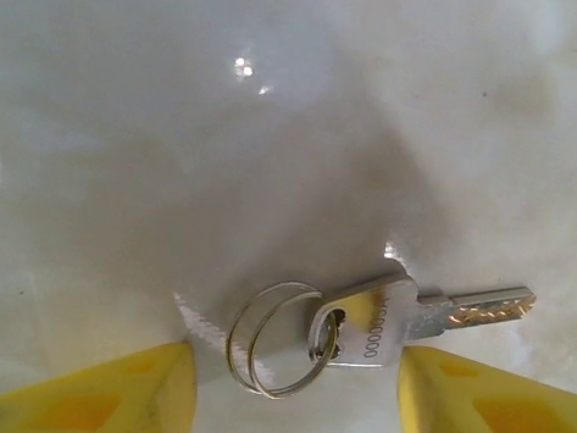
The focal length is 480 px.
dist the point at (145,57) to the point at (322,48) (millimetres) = 26
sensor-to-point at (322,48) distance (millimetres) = 72
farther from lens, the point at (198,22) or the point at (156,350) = point at (156,350)
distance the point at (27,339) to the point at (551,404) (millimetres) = 84
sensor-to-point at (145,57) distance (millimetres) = 67
